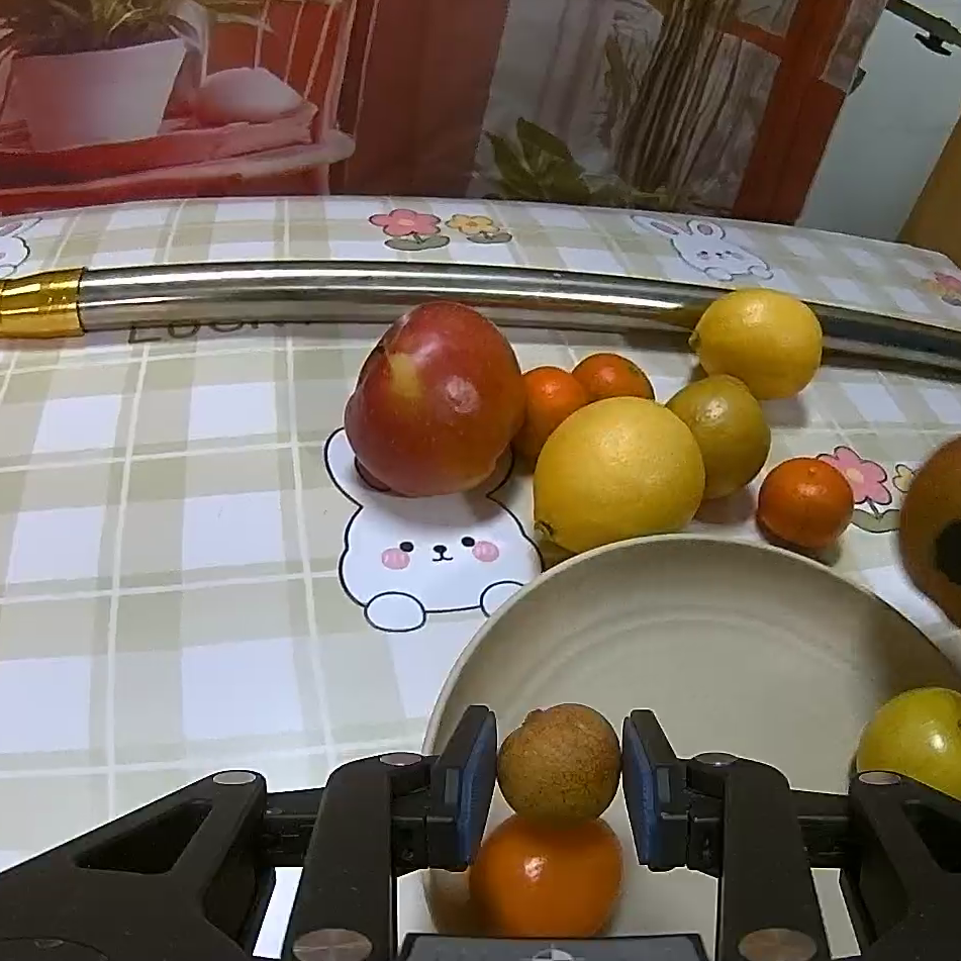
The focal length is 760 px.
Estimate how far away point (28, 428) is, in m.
0.24
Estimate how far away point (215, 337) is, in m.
0.30
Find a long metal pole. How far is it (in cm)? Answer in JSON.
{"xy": [387, 285], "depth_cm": 31.5}
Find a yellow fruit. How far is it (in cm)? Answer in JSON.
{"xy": [930, 745], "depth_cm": 19.9}
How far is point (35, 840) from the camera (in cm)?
15.9
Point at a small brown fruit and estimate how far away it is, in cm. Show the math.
Position in the image: (561, 762)
Endpoints: (559, 704), (559, 825)
Size in the image = 825 - 704 = 121 px
Actual size: about 2.5 cm
Depth = focal length * actual size / size in the image = 760 * 2.5 / 121 = 15.7 cm
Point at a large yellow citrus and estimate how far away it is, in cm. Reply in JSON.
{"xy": [619, 475], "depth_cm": 24.1}
